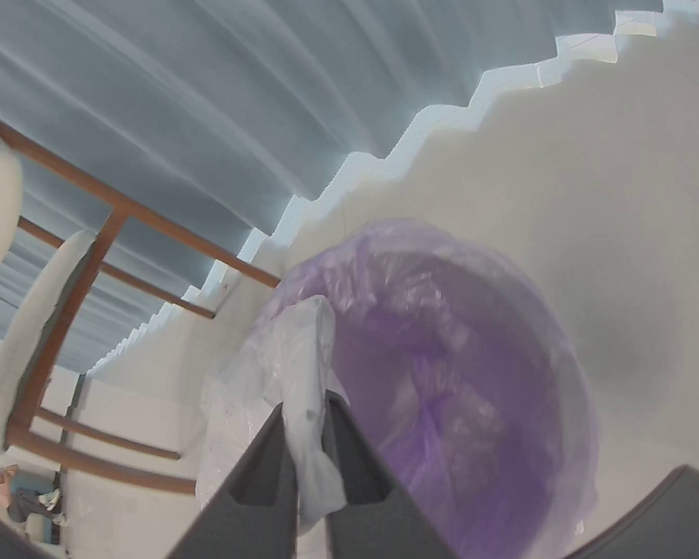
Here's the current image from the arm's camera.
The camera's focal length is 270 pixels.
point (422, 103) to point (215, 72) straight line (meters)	0.439
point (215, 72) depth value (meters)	0.379
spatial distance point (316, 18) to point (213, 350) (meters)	0.799
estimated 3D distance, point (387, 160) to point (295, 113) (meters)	0.226
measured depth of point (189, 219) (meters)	0.656
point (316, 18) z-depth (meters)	0.322
